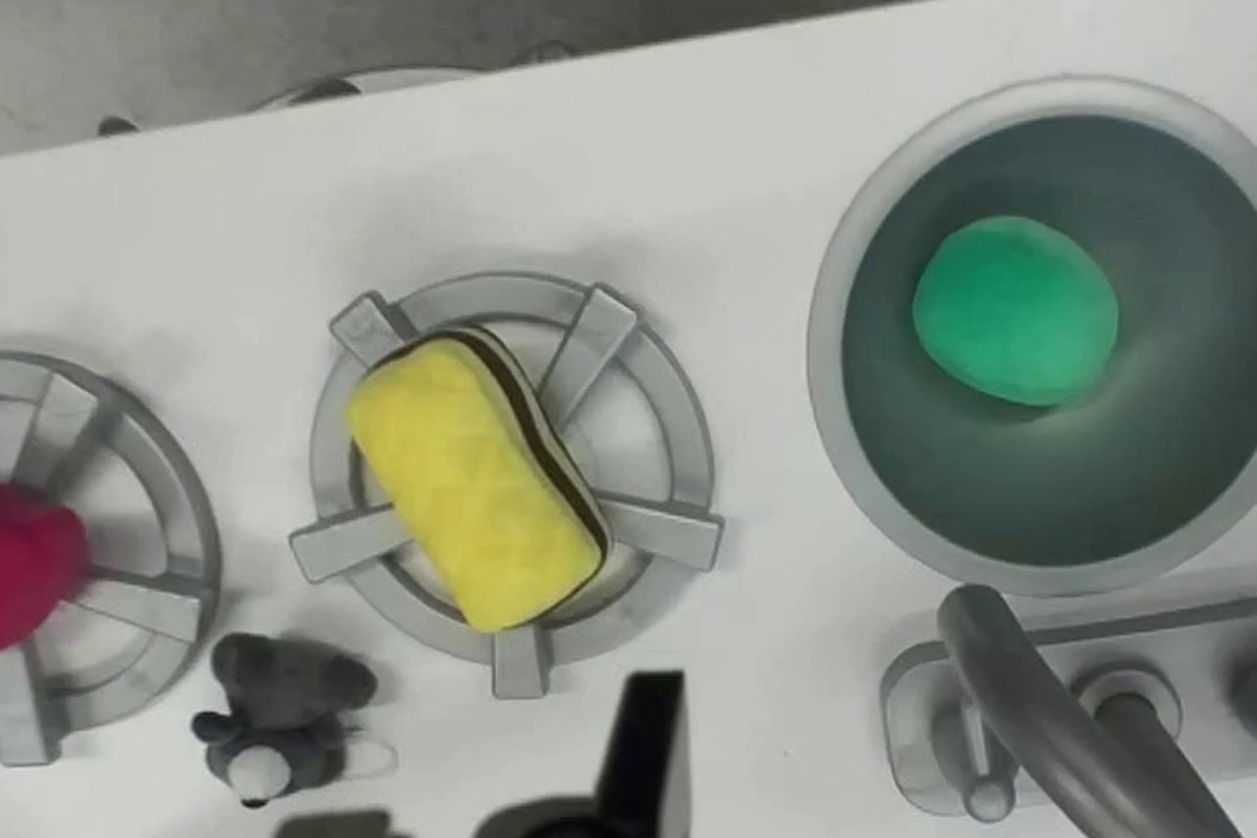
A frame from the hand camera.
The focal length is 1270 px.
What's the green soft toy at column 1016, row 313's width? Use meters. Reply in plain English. A gripper closing on the green soft toy at column 1016, row 313 needs an opening of about 0.067 m.
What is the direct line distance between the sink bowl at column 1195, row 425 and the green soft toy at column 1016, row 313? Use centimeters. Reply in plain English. Measured in 3D, the distance from the sink bowl at column 1195, row 425 to the green soft toy at column 1016, row 313 is 6.9 cm.
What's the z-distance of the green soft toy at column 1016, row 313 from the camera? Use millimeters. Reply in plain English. The green soft toy at column 1016, row 313 is at a depth of 414 mm.
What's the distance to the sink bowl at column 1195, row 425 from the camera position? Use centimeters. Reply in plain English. The sink bowl at column 1195, row 425 appears at a camera distance of 41.7 cm.
